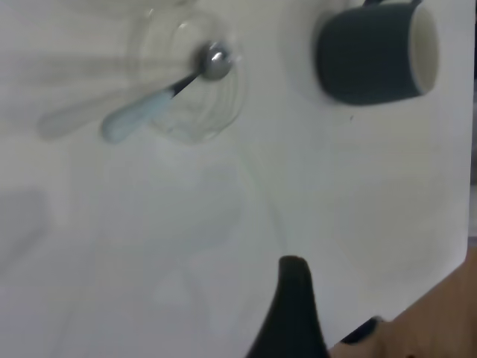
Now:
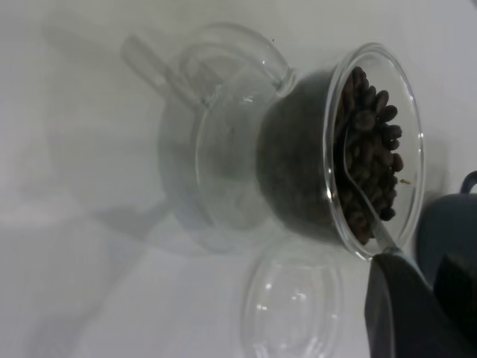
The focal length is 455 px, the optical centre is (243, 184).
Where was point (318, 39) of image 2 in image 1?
out of view
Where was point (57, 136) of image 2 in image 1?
out of view
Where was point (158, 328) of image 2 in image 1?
[27, 70]
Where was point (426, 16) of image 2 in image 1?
out of view
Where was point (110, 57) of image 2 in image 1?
out of view
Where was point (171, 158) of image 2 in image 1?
out of view
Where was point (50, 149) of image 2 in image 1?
out of view
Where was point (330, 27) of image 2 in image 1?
out of view
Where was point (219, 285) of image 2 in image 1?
[91, 46]
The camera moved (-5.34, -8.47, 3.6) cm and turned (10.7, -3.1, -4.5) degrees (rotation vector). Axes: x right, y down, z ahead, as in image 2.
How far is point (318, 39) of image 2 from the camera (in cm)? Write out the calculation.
Same point in image 1: out of view, so can't triangulate
Depth: about 30.4 cm
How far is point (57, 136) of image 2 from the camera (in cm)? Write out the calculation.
Same point in image 1: out of view, so can't triangulate
Depth: about 17.3 cm
